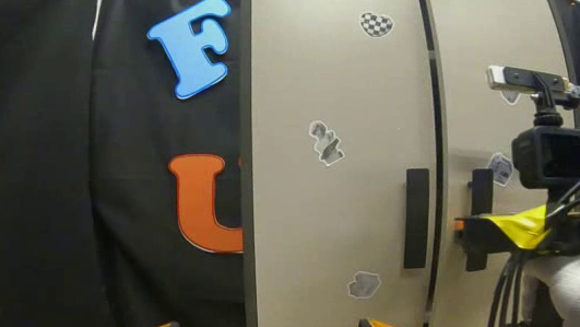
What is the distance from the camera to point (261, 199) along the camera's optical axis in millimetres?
420

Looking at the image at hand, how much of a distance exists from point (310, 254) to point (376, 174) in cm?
13.8

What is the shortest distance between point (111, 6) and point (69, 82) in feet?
0.845

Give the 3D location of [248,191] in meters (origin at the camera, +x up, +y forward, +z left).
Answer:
(-0.040, 0.421, 0.051)

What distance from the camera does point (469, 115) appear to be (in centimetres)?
39.4

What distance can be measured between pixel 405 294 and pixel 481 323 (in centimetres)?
13.1

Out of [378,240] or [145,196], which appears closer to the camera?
[378,240]

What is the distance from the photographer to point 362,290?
0.410 meters

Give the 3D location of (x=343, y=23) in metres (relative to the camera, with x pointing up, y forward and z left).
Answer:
(0.206, 0.411, -0.070)

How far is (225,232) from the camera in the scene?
28.09 inches

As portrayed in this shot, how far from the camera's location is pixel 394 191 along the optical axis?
1.336ft

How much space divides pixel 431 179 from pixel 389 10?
0.843 feet

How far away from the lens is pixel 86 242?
2.291ft

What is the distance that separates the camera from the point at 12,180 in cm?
60.8

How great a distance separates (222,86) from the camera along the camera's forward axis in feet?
2.378

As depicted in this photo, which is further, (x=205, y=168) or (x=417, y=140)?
(x=205, y=168)
